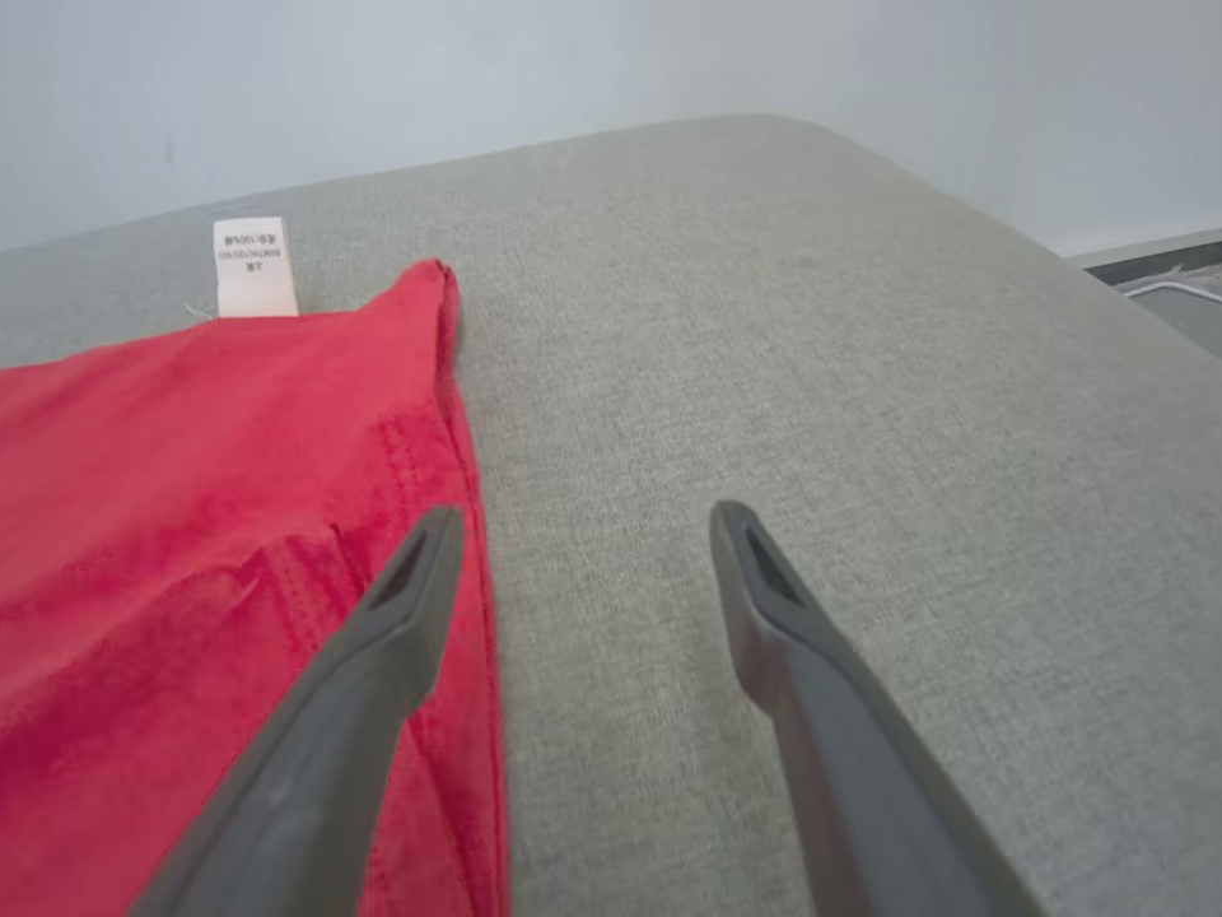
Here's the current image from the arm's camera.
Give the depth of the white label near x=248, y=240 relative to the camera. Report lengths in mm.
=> approximately 202 mm
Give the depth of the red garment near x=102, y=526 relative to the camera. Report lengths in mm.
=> approximately 156 mm
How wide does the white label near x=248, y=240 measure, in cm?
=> approximately 2.4 cm
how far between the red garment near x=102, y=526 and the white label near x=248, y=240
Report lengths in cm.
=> approximately 10.1 cm
